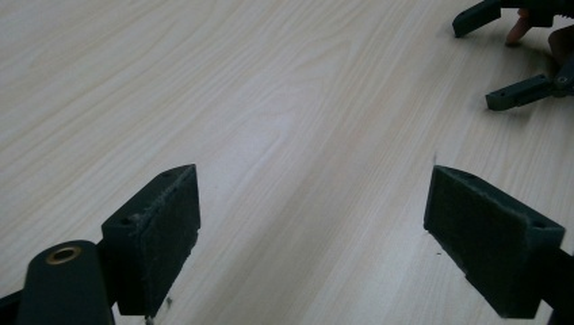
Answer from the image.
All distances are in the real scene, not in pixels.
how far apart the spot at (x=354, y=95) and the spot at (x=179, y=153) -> 15.0 centimetres
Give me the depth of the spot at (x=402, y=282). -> 18.5 centimetres
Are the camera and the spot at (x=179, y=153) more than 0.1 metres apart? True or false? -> true
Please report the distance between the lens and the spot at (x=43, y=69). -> 22.7 centimetres
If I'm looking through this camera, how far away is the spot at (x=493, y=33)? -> 31.3 centimetres
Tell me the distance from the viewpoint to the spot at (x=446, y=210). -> 8.6 centimetres
